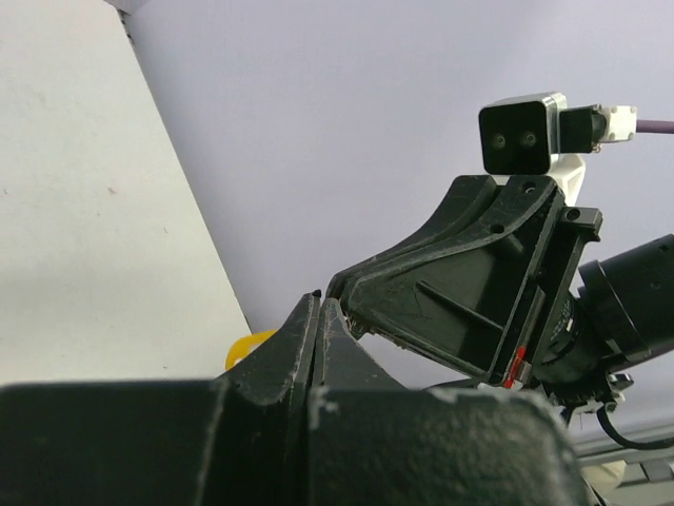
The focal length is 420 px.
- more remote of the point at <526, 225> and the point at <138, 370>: the point at <138, 370>
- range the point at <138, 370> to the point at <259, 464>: 21.1in
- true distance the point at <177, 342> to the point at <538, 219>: 21.0in
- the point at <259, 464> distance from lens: 2.1in
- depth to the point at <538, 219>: 7.6in
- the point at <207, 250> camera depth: 29.1in
